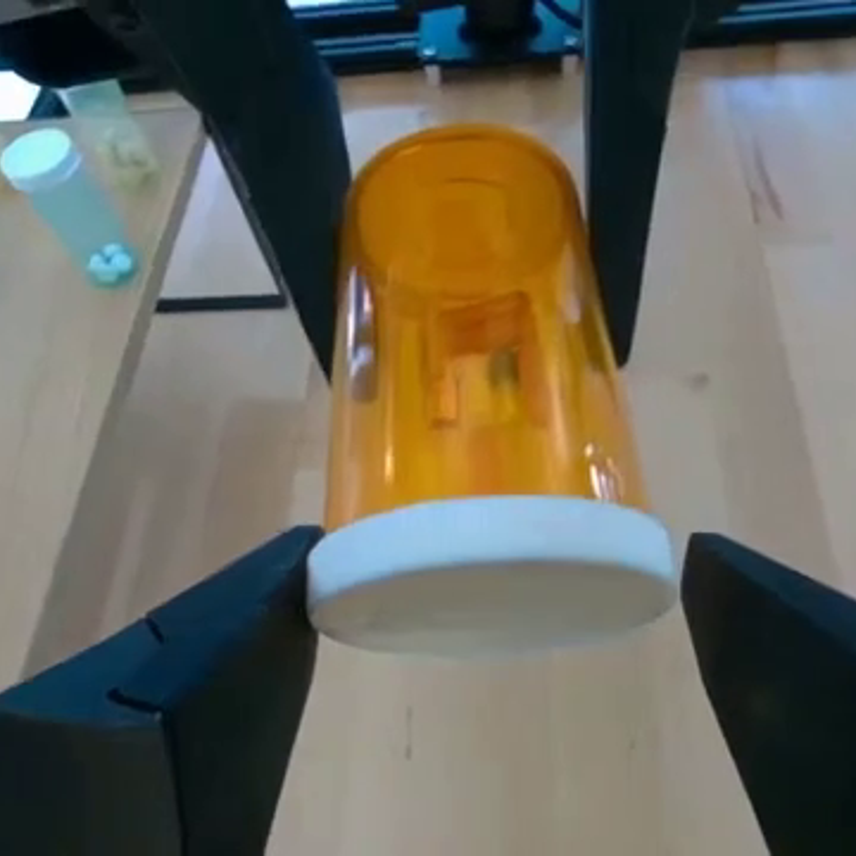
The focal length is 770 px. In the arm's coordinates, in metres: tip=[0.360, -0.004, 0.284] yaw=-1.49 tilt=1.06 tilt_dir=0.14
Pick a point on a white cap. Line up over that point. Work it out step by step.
White cap: pixel (491, 571)
Spot straight below the gripper: (510, 570)
Error right in the image ≈ -0.001 m
Error up in the image ≈ -0.014 m
Image right, in the arm's axes = (cos(yaw), sin(yaw)) = (cos(-1.49), sin(-1.49)) = (0.081, -0.997)
Image up, in the arm's axes = (-sin(yaw), cos(yaw)) = (0.997, 0.081)
Move = error right * image right + error up * image up = -0.001 * (0.081, -0.997) + (-0.014) * (0.997, 0.081) = (-0.014, 0.000) m
Goal = tip + move = (0.360, -0.004) + (-0.014, 0.000) = (0.346, -0.004) m
Length of the move = sqrt((-0.014)^2 + 0.000^2) = 0.014 m
Lined up before the move (within 0.02 m)? 0.014 < 0.02, so yes
